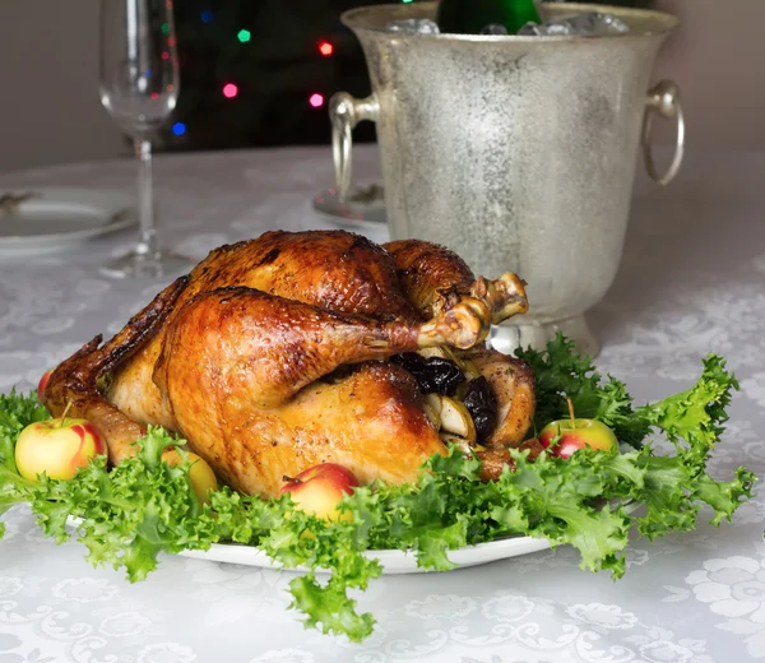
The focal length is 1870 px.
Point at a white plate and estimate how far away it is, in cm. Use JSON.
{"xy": [384, 557], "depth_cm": 98.2}
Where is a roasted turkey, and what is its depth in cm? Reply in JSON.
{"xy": [301, 357], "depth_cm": 104.4}
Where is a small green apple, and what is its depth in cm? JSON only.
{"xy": [578, 436], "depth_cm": 109.6}
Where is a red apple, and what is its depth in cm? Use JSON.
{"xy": [58, 448], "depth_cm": 107.8}
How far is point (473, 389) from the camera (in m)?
1.10
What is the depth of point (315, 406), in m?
1.06
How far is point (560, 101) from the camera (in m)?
1.34
